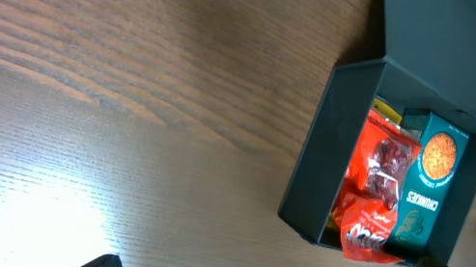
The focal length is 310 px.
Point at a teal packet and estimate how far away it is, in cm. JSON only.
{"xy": [443, 138], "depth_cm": 37.3}
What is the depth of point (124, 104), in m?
0.283
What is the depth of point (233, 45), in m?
0.310
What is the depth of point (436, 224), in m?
0.392
